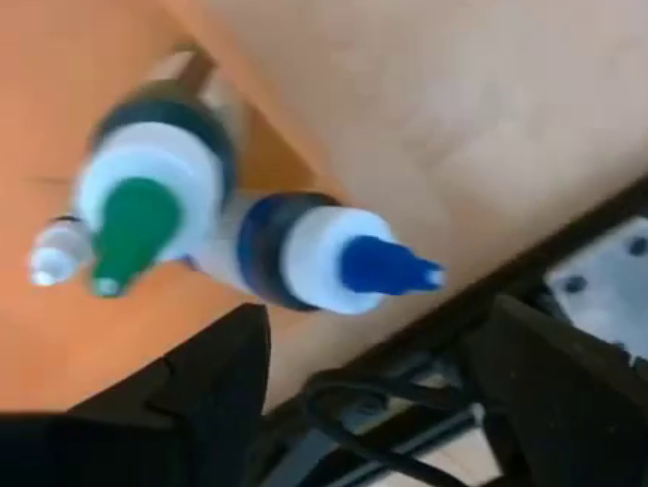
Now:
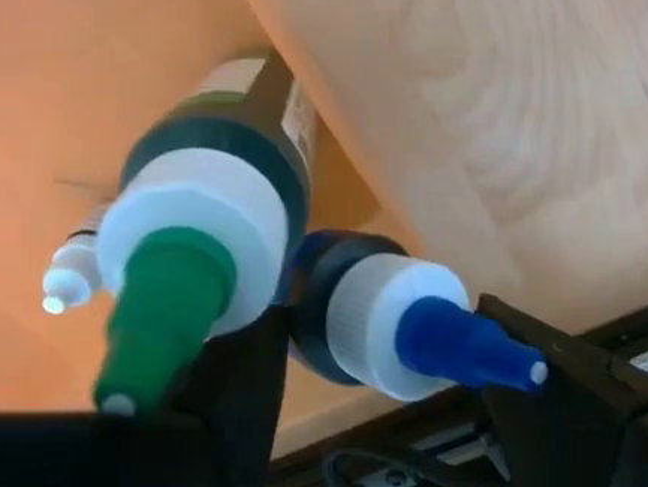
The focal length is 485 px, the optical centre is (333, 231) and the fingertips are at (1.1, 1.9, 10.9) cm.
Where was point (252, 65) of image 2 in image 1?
[182, 57]
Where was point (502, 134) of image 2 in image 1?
[410, 89]
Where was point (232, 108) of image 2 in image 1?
[167, 91]
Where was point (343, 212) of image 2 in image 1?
[284, 179]
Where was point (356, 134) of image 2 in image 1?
[282, 105]
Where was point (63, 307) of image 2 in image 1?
[52, 281]
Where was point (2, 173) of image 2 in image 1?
out of view
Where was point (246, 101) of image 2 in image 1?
[178, 84]
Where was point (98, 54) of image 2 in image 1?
[50, 63]
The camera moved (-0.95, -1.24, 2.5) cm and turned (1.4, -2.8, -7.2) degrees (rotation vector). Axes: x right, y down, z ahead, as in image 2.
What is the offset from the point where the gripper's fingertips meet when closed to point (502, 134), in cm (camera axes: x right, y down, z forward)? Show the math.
Match in image 1: (410, 89)
Lens distortion: small
Corrected for the turn = (410, 89) rotated by (-1.4, 2.8, 7.2) degrees = (450, 113)
Disparity in x = 450 - 502 = -52 px
Pixels from centre = 450 - 333 = 117 px
Depth = (focal length * move right - pixels from centre * move ahead) / disparity = (485 * (-0.95) - 117 * 2.5) / (-52) = (-460.75 - 292.5) / (-52) = -753.25 / (-52) = 14.5 cm
Right of the camera = (x - centre x) * depth / focal length = (502 - 333) * 14.5 / 485 = 5.1 cm
Down from the camera = (y - centre y) * depth / focal length = (134 - 231) * 14.5 / 485 = -2.9 cm
Offset = (right, down, depth) - fingertips = (5.1, -2.9, 14.5) - (1.1, 1.9, 10.9) = (4.0, -4.8, 3.6) cm
Is that point where the fingertips would close? no
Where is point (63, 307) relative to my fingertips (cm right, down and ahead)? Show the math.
Match in image 1: (52, 281)
Lens distortion: small
Corrected for the turn = (52, 281) rotated by (-1.4, 2.8, 7.2) degrees = (78, 258)
Disparity in y = 258 - 307 = -49 px
Pixels from centre = 258 - 231 = 27 px
Depth = (focal length * move down - pixels from centre * move ahead) / disparity = (485 * (-1.24) - 27 * 2.5) / (-49) = (-601.4 - 67.5) / (-49) = -668.9 / (-49) = 13.7 cm
Right of the camera = (x - centre x) * depth / focal length = (63 - 333) * 13.7 / 485 = -7.6 cm
Down from the camera = (y - centre y) * depth / focal length = (307 - 231) * 13.7 / 485 = 2.1 cm
Offset = (right, down, depth) - fingertips = (-7.6, 2.1, 13.7) - (1.1, 1.9, 10.9) = (-8.7, 0.2, 2.8) cm
Is that point where the fingertips would close? no
